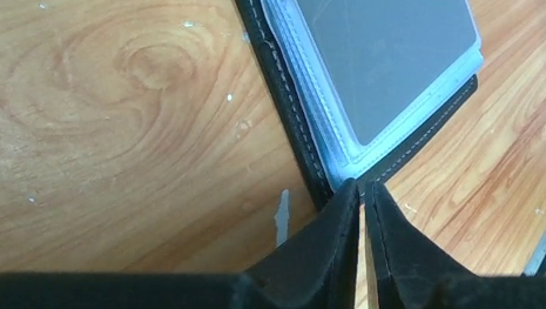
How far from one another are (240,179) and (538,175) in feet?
0.71

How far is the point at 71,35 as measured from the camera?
0.10 m

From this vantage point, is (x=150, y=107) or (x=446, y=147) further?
(x=446, y=147)

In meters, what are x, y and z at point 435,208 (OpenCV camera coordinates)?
(0.064, 0.021, 0.194)

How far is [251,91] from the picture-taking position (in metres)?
0.13

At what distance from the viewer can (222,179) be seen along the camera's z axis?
0.412 feet

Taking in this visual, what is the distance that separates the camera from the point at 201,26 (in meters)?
0.12

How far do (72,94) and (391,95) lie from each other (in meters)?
0.09

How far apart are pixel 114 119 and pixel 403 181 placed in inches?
4.18

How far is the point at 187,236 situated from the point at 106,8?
0.167 ft

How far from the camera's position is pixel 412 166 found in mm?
183

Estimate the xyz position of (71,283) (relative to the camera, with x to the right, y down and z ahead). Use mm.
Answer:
(-13, 9, 37)

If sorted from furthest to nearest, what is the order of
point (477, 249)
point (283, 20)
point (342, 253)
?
point (477, 249) → point (283, 20) → point (342, 253)

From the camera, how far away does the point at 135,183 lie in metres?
0.11

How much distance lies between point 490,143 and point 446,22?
82 millimetres

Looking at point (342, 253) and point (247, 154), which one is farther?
point (247, 154)

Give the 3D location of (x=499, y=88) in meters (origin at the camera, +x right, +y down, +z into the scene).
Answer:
(0.112, -0.033, 0.237)

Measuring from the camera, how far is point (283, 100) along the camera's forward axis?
0.443 ft

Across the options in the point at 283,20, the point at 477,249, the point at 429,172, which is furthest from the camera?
the point at 477,249

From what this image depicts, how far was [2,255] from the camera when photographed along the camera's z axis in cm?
9.5

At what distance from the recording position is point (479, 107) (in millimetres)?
221

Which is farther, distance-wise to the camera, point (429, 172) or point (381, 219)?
point (429, 172)
